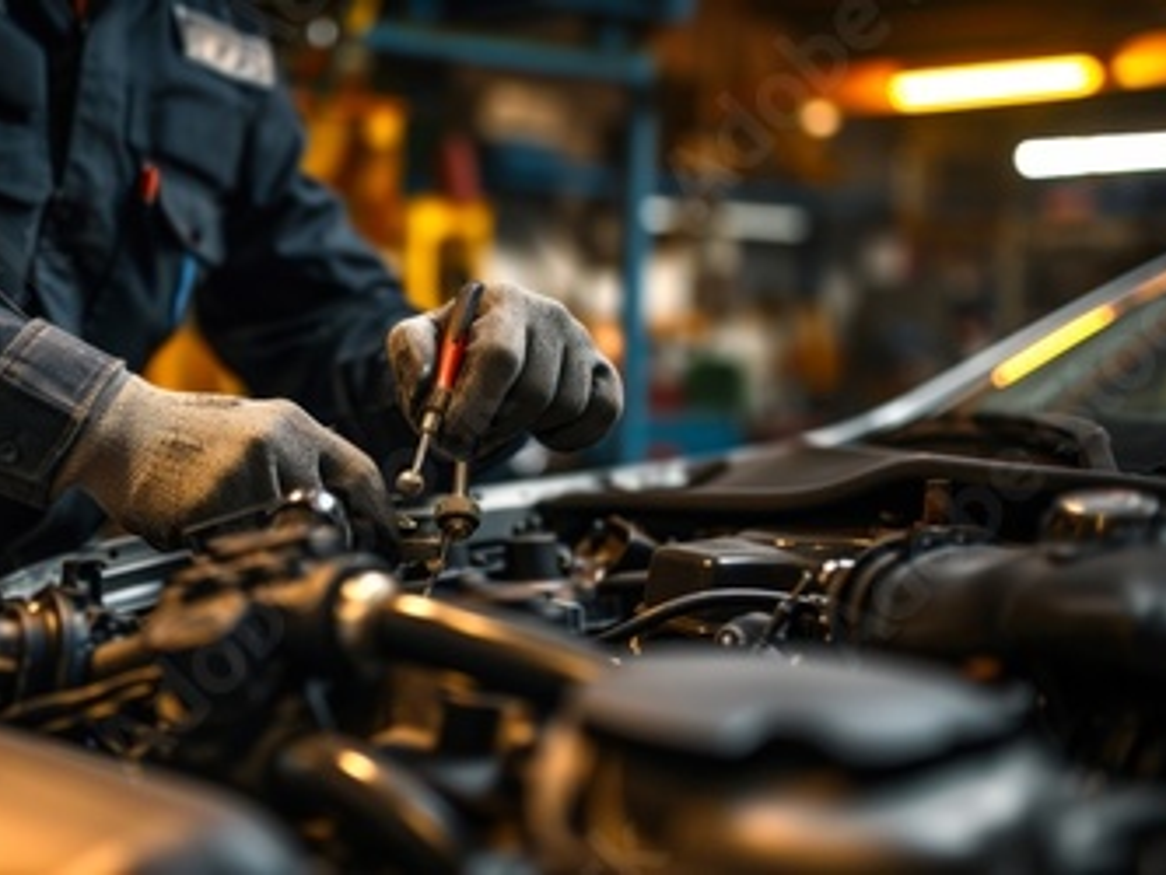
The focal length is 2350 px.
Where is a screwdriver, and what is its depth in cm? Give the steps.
Location: (442, 383)
Edge pixels: (407, 495), (477, 281)
Span in the image = √((477 − 407)² + (495 − 281)²) = 225 px
Physical span ≈ 13.5 cm
Depth = focal length × physical span / span in the image = 2350 × 13.5 / 225 = 141.0 cm
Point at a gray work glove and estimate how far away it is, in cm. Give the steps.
Location: (215, 463)
Edge pixels: (71, 449), (383, 484)
Span in the image = √((383 − 71)² + (484 − 449)²) = 314 px
Physical span ≈ 17.6 cm
Depth = focal length × physical span / span in the image = 2350 × 17.6 / 314 = 131.7 cm
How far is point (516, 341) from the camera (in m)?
1.418
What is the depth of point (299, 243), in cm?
185.5
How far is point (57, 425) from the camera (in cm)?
134.9
